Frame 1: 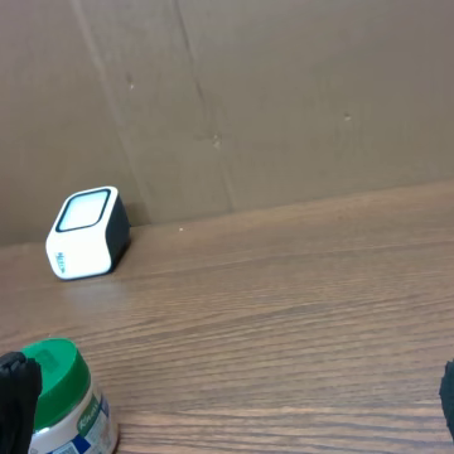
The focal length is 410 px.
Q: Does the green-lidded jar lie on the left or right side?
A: left
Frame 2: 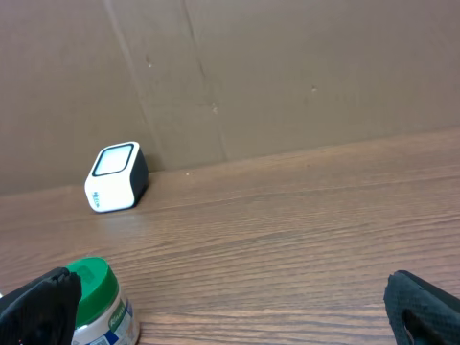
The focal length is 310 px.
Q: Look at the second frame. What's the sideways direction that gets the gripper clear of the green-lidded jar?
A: right
